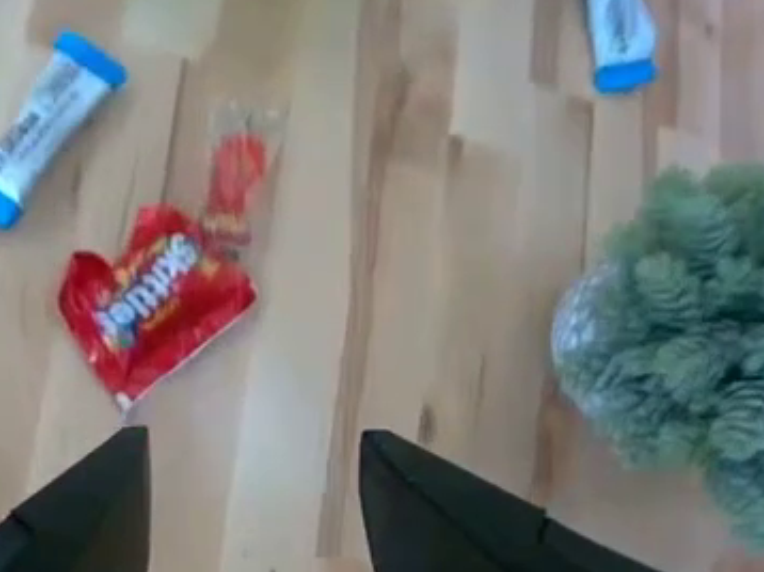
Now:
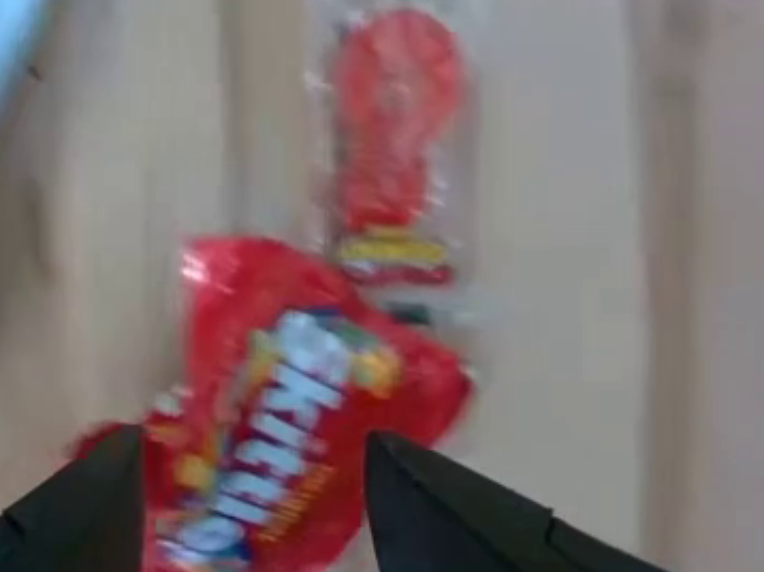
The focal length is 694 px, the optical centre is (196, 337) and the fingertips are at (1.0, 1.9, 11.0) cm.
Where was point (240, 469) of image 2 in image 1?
[141, 284]
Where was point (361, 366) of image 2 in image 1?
[202, 261]
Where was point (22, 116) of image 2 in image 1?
[80, 138]
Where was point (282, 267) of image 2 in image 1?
[176, 220]
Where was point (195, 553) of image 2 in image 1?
[112, 323]
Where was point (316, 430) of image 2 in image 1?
[175, 280]
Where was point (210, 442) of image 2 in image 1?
[130, 268]
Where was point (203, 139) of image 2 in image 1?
[155, 164]
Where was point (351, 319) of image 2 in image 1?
[202, 245]
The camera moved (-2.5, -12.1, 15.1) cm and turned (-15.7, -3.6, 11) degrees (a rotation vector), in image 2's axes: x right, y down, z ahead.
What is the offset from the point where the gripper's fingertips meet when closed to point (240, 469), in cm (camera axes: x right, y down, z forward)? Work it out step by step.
In image 1: (141, 284)
Lens distortion: small
With the camera's turn undone = (141, 284) rotated by (15.7, 3.6, -11) degrees = (154, 93)
Parallax in y = 93 - 469 = -376 px
Pixels from centre = 93 - 337 = -244 px
Depth = (focal length · move down - pixels from centre · move ahead) / parallax = (694 · (-12.1) - (-244) · 15.1) / (-376) = (-8397.4 - (-3684.4)) / (-376) = -4713 / (-376) = 12.5 cm
Right of the camera = (x - centre x) · depth / focal length = (240 - 196) · 12.5 / 694 = 0.8 cm
Down from the camera = (y - centre y) · depth / focal length = (469 - 337) · 12.5 / 694 = 2.4 cm
Offset = (right, down, depth) - fingertips = (0.8, 2.4, 12.5) - (1.0, 1.9, 11.0) = (-0.2, 0.5, 1.5) cm
Between the fingers? maybe
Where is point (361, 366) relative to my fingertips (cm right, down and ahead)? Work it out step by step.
In image 1: (202, 261)
Lens distortion: small
With the camera's turn undone = (202, 261) rotated by (15.7, 3.6, -11) degrees = (213, 54)
Parallax in y = 54 - 366 = -312 px
Pixels from centre = 54 - 337 = -283 px
Depth = (focal length · move down - pixels from centre · move ahead) / parallax = (694 · (-12.1) - (-283) · 15.1) / (-312) = (-8397.4 - (-4273.3)) / (-312) = -4124.1 / (-312) = 13.2 cm
Right of the camera = (x - centre x) · depth / focal length = (361 - 196) · 13.2 / 694 = 3.1 cm
Down from the camera = (y - centre y) · depth / focal length = (366 - 337) · 13.2 / 694 = 0.6 cm
Offset = (right, down, depth) - fingertips = (3.1, 0.6, 13.2) - (1.0, 1.9, 11.0) = (2.1, -1.3, 2.2) cm
Between the fingers? no
